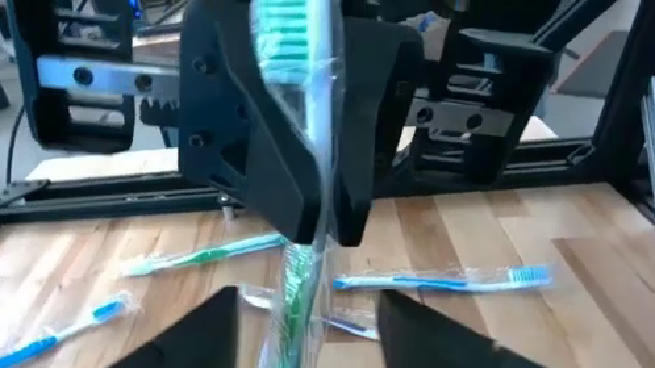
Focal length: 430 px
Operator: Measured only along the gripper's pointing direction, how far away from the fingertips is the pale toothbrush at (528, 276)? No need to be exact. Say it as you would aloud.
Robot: Twenty-three centimetres.
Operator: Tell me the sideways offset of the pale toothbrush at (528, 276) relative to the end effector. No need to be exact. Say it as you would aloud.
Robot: Twenty-one centimetres right.
